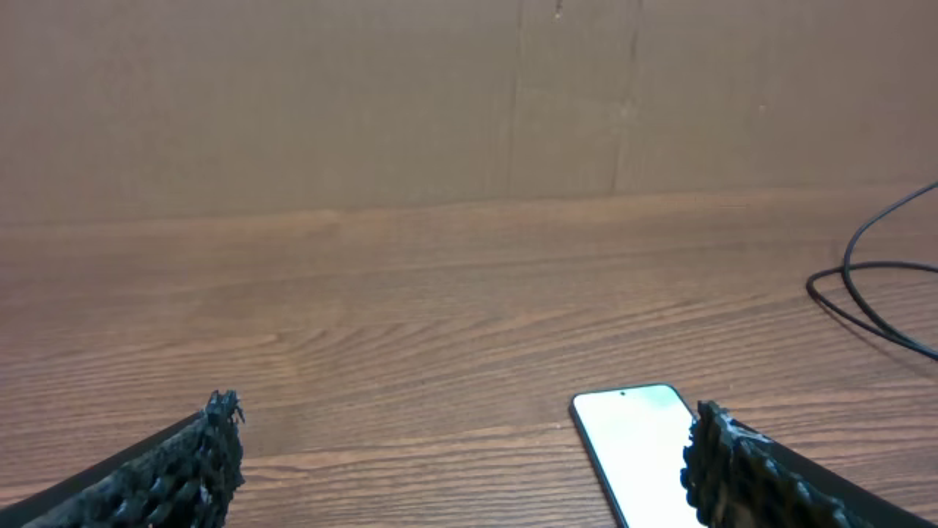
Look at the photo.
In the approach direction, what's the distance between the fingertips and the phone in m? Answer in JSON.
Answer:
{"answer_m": 0.161}
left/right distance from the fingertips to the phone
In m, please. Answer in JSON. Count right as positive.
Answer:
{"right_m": 0.106}
